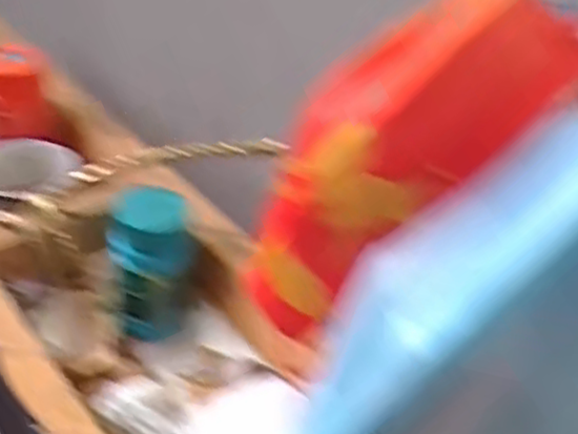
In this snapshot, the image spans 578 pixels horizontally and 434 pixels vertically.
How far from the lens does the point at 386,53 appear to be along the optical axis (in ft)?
0.831

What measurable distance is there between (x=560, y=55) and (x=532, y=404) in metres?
0.116

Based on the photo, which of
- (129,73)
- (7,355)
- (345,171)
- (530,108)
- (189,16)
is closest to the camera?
(530,108)

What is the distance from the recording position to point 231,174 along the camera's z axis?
490mm

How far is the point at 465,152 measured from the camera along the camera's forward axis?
25.8cm

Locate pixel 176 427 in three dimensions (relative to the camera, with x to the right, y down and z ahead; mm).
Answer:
(-63, 117, 435)

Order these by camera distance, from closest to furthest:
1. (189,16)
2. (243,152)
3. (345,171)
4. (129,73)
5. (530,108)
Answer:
(530,108), (345,171), (243,152), (189,16), (129,73)

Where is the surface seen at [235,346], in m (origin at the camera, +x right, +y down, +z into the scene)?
(-0.033, 0.080, 0.484)

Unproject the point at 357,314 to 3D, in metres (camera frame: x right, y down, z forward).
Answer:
(0.025, 0.035, 0.284)

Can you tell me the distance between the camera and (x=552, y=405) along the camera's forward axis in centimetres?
26.6

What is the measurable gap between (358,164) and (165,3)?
301mm

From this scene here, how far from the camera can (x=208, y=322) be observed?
49.0 centimetres

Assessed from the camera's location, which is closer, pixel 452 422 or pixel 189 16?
pixel 452 422

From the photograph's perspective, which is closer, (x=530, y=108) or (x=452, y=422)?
(x=530, y=108)

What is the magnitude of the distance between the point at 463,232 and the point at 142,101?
0.483 m

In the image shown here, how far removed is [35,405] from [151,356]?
0.411 feet

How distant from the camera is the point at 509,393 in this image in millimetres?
264

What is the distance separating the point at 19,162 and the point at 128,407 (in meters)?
0.226

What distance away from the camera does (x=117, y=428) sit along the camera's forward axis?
0.426m

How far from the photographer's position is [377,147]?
259mm

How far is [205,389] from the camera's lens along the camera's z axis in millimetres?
458

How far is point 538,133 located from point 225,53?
1.469 feet
